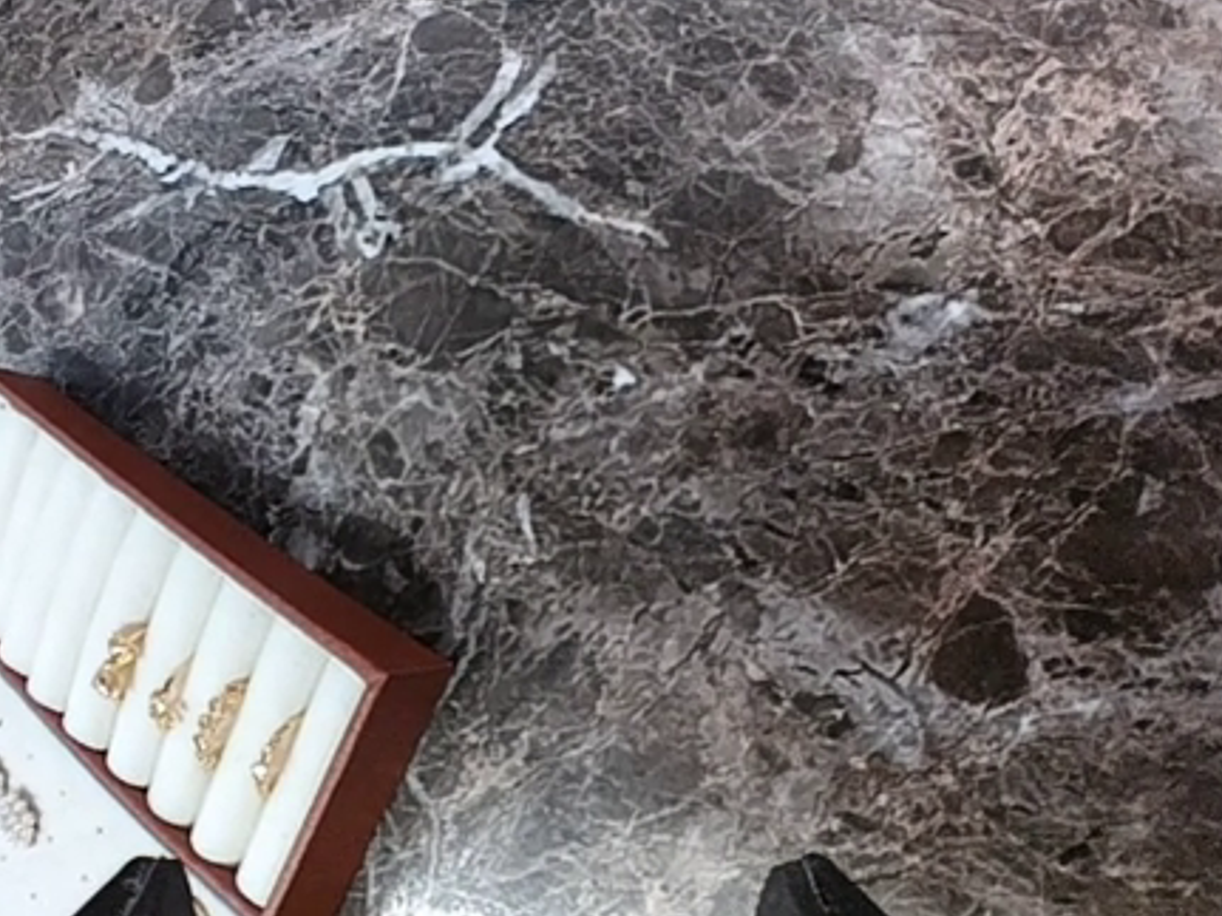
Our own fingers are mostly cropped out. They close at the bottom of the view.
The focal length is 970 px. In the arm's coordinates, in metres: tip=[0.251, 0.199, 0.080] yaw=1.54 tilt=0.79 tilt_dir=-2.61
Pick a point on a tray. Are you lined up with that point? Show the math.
Tray: pixel (401, 699)
Going straight down, the gripper lands at: (678, 795)
Error right in the picture ~ -0.048 m
Error up in the picture ~ 0.017 m
Picture right, in the arm's axes = (cos(yaw), sin(yaw)) = (cos(1.54), sin(1.54)) = (0.031, 1.000)
Picture up, in the arm's axes = (-sin(yaw), cos(yaw)) = (-1.000, 0.031)
Move = error right * picture right + error up * picture up = -0.048 * (0.031, 1.000) + 0.017 * (-1.000, 0.031) = (-0.018, -0.047) m
New position = tip + move = (0.251, 0.199) + (-0.018, -0.047) = (0.233, 0.152) m
Distance to move = sqrt((-0.018)**2 + (-0.047)**2) = 0.050 m
Lined up (within 0.02 m)? 0.050 >= 0.02, so no
